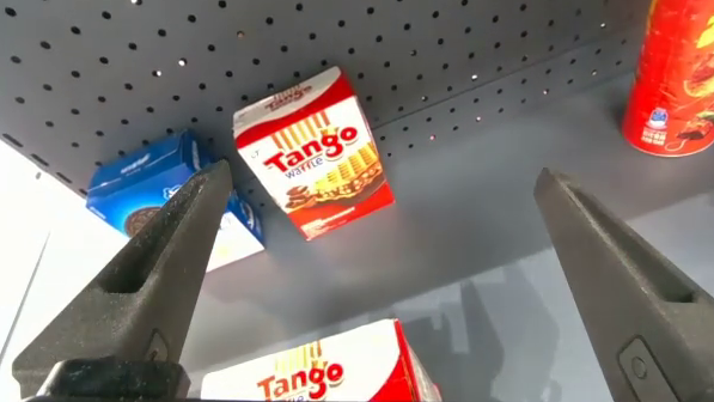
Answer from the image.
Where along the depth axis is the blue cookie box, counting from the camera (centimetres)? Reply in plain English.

Around 33.0 cm.

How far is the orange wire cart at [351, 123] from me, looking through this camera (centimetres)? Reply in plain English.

This image doesn't seem to have an orange wire cart in it.

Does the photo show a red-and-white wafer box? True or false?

true

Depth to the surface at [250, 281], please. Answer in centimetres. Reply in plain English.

It's roughly 39.9 cm from the lens.

